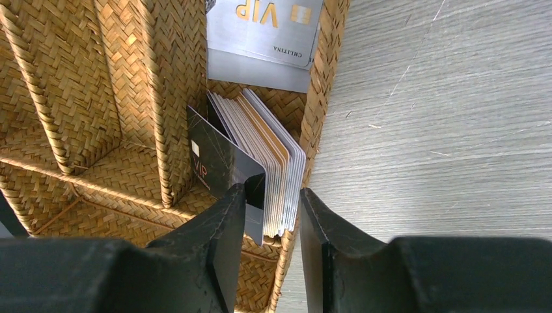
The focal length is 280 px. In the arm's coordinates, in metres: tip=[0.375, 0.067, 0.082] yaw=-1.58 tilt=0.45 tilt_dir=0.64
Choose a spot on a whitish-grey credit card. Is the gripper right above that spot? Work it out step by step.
Whitish-grey credit card: pixel (263, 27)
Going straight down, the gripper lands at: (271, 189)
Gap right in the image ≈ -0.024 m
Gap up in the image ≈ 0.073 m
Image right, in the arm's axes = (cos(yaw), sin(yaw)) = (cos(-1.58), sin(-1.58)) = (-0.009, -1.000)
Image up, in the arm's axes = (-sin(yaw), cos(yaw)) = (1.000, -0.009)
Move = gap right × image right + gap up × image up = -0.024 × (-0.009, -1.000) + 0.073 × (1.000, -0.009) = (0.073, 0.023) m
New position = tip + move = (0.375, 0.067) + (0.073, 0.023) = (0.448, 0.090) m
Distance to move = √(0.073² + 0.023²) = 0.077 m
Lined up (within 0.02 m)? 0.077 ≥ 0.02, so no
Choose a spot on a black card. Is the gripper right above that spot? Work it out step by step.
Black card: pixel (224, 167)
Going straight down, the gripper lands at: (271, 189)
Gap right in the image ≈ -0.032 m
Gap up in the image ≈ 0.002 m
Image right, in the arm's axes = (cos(yaw), sin(yaw)) = (cos(-1.58), sin(-1.58)) = (-0.009, -1.000)
Image up, in the arm's axes = (-sin(yaw), cos(yaw)) = (1.000, -0.009)
Move = gap right × image right + gap up × image up = -0.032 × (-0.009, -1.000) + 0.002 × (1.000, -0.009) = (0.002, 0.032) m
New position = tip + move = (0.375, 0.067) + (0.002, 0.032) = (0.377, 0.099) m
Distance to move = √(0.002² + 0.032²) = 0.032 m
Lined up (within 0.02 m)? 0.032 ≥ 0.02, so no
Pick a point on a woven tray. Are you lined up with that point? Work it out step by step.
Woven tray: pixel (102, 58)
Going straight down, the gripper lands at: (271, 189)
Gap right in the image ≈ -0.151 m
Gap up in the image ≈ 0.048 m
Image right, in the arm's axes = (cos(yaw), sin(yaw)) = (cos(-1.58), sin(-1.58)) = (-0.009, -1.000)
Image up, in the arm's axes = (-sin(yaw), cos(yaw)) = (1.000, -0.009)
Move = gap right × image right + gap up × image up = -0.151 × (-0.009, -1.000) + 0.048 × (1.000, -0.009) = (0.049, 0.151) m
New position = tip + move = (0.375, 0.067) + (0.049, 0.151) = (0.424, 0.218) m
Distance to move = √(0.049² + 0.151²) = 0.159 m
Lined up (within 0.02 m)? 0.159 ≥ 0.02, so no
